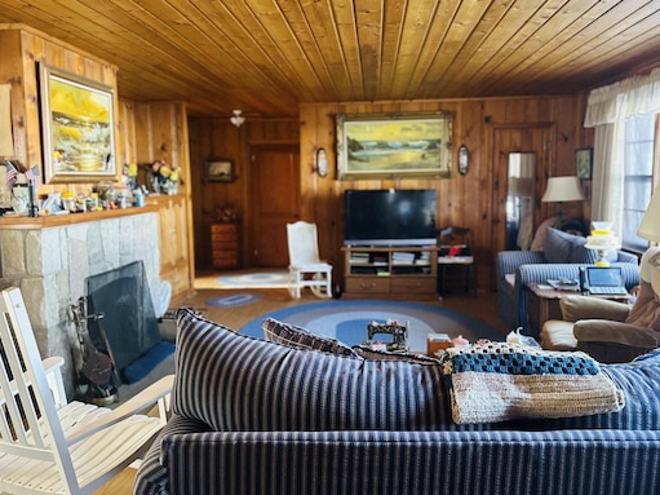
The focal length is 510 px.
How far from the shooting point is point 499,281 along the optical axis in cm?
491

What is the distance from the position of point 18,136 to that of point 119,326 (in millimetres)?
1394

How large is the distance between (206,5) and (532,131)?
4.39 metres

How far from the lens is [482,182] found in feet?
19.7

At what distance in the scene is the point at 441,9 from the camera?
107 inches

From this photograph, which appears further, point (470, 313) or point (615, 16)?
point (470, 313)

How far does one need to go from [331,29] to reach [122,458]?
98.6 inches

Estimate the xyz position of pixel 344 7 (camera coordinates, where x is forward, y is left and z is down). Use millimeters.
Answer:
(2654, -74, -1254)

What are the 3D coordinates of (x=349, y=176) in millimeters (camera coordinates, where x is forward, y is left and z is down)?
(6182, -235, -860)

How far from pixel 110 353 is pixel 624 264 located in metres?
3.64

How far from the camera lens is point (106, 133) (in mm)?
3882

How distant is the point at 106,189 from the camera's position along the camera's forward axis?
3.88 meters

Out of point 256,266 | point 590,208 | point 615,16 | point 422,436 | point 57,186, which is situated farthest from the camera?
point 256,266

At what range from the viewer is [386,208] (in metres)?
5.93

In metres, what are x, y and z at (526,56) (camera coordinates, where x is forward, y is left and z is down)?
(3.86, -1.49, -1.45)

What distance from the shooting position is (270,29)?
303cm

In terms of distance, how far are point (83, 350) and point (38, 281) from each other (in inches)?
20.8

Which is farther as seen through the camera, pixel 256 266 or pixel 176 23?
pixel 256 266

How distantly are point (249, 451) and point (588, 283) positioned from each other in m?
3.07

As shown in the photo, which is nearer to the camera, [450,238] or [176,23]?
[176,23]

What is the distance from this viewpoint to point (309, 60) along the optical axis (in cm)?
385

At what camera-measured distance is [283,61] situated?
3.89 metres

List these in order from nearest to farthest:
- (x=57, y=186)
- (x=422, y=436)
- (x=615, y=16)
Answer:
(x=422, y=436) < (x=615, y=16) < (x=57, y=186)
